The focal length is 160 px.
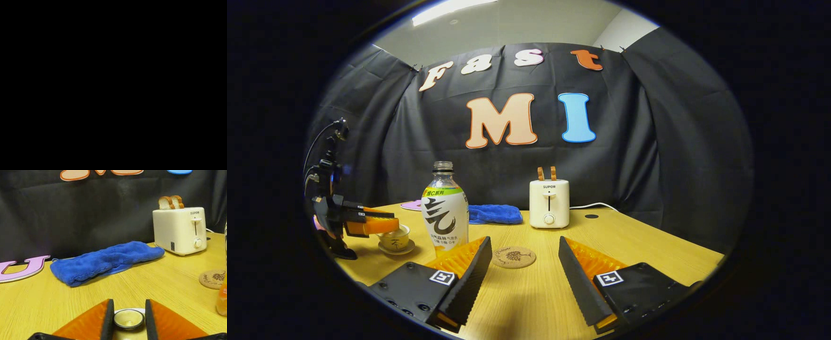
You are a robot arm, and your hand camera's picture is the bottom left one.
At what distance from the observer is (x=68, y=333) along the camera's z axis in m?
0.099

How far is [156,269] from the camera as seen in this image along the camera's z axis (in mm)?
394

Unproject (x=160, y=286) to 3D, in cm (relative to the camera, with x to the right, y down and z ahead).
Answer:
(9.4, 7.5, 30.4)

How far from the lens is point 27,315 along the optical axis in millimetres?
243

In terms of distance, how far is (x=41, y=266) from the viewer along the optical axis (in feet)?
1.694

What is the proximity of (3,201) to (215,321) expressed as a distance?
74.2 cm

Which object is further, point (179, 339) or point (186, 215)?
point (186, 215)

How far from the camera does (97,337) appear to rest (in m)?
0.096

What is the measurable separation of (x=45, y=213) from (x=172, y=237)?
47.8cm

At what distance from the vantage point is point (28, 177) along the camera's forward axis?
480mm

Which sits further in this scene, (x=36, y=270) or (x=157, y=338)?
(x=36, y=270)

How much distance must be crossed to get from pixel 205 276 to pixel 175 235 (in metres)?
0.194

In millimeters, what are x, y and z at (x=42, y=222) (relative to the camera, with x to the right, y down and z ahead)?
(-284, -137, 568)

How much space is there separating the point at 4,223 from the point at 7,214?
0.044 meters

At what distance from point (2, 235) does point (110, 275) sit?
19.11 inches

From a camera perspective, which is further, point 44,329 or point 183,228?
point 183,228

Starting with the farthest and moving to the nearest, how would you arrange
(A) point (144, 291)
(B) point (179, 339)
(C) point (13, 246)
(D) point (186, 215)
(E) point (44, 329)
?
1. (C) point (13, 246)
2. (D) point (186, 215)
3. (A) point (144, 291)
4. (E) point (44, 329)
5. (B) point (179, 339)

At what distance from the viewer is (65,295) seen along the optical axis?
31.9 centimetres

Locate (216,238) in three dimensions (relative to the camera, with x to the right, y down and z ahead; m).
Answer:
(0.458, -0.071, 0.594)

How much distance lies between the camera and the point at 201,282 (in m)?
0.274

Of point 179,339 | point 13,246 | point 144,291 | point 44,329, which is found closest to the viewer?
point 179,339

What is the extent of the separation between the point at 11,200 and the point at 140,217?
1.807ft

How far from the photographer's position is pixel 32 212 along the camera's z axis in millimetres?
543
